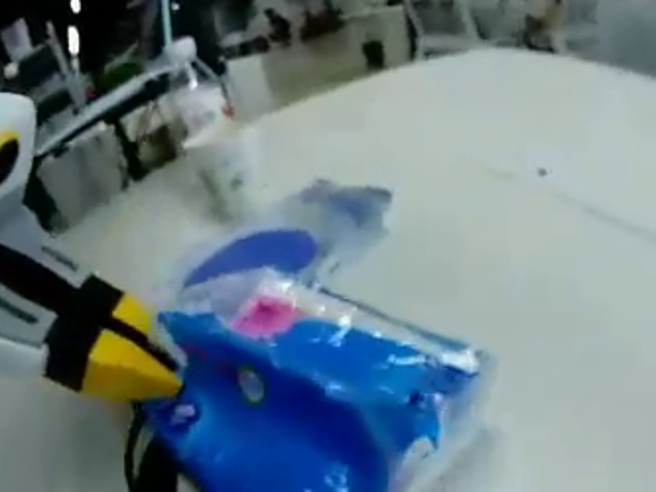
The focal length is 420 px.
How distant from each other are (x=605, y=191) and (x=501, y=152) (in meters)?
0.113

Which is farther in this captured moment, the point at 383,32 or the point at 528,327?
the point at 383,32

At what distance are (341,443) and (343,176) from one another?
299mm

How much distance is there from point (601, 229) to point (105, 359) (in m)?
0.304

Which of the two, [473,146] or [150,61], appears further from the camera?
[150,61]

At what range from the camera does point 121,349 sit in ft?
0.540

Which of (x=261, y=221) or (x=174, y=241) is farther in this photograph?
(x=174, y=241)

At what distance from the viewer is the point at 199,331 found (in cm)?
17.2

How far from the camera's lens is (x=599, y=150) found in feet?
1.133

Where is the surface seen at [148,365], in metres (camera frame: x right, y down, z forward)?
(-0.082, 0.049, 0.171)

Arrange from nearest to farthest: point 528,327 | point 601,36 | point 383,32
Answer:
1. point 528,327
2. point 601,36
3. point 383,32

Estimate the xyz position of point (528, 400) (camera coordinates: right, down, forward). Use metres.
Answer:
(0.090, 0.067, 0.162)

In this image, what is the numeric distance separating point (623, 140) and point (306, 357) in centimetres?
41.1

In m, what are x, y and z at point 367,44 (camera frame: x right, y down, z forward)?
(0.382, -2.379, 4.457)

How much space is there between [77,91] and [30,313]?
16.244ft

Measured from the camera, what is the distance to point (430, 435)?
0.125 m

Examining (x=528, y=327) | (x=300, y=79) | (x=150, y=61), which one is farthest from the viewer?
(x=300, y=79)

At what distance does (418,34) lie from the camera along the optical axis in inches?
93.72

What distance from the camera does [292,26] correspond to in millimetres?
4871

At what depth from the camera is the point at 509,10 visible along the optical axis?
2151mm

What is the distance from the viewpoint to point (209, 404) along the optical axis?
0.169 metres

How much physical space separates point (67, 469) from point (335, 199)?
0.881 ft

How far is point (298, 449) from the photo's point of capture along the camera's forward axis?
143 mm
